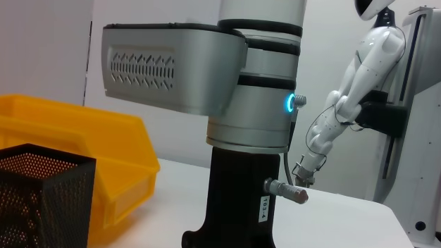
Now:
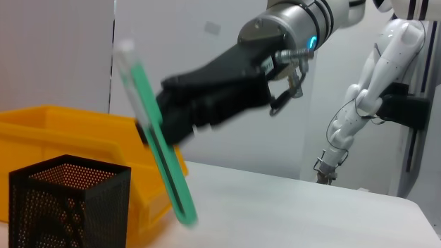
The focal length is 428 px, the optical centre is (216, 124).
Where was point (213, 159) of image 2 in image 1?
[188, 158]
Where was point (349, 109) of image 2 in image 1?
[328, 115]
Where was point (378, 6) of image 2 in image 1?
[361, 14]
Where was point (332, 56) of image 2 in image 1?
[314, 61]
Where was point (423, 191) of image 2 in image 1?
[399, 198]
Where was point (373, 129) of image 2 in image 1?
[352, 135]
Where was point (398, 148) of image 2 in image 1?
[375, 155]
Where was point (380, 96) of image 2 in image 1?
[359, 103]
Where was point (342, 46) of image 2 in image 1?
[325, 53]
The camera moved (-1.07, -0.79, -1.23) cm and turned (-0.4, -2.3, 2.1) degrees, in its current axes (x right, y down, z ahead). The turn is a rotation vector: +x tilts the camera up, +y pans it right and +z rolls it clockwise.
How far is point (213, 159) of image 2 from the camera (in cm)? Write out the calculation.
Match in image 1: (188, 158)
Lens distortion: small
Corrected for the turn = (188, 158) rotated by (0.4, 2.3, -2.1) degrees = (206, 156)
Disparity in x = 206 - 213 = -7 px, too small to triangulate
Depth ~ 85.7 cm
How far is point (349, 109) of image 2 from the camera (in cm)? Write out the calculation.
Match in image 1: (328, 115)
Lens distortion: small
Corrected for the turn = (328, 115) rotated by (0.4, 2.3, -2.1) degrees = (346, 107)
Disparity in x = 346 - 349 = -3 px, too small to triangulate
Depth ~ 186.1 cm
